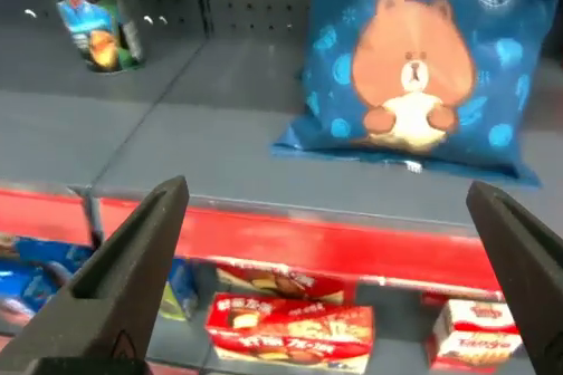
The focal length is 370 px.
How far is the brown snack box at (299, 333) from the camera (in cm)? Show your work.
Real size ≈ 23.5 cm
Edges: (206, 323), (372, 341)
Apparent size = √((372 - 206)² + (341 - 323)²) = 167 px
Depth = focal length × real size / apparent size = 370 × 23.5 / 167 = 52.1 cm
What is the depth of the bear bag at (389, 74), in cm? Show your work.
Real size ≈ 15.6 cm
Edges: (304, 65), (528, 90)
Apparent size = √((528 - 304)² + (90 - 65)²) = 225 px
Depth = focal length × real size / apparent size = 370 × 15.6 / 225 = 25.7 cm
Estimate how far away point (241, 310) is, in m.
0.533
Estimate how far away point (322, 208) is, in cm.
26.0
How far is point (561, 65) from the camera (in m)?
0.397
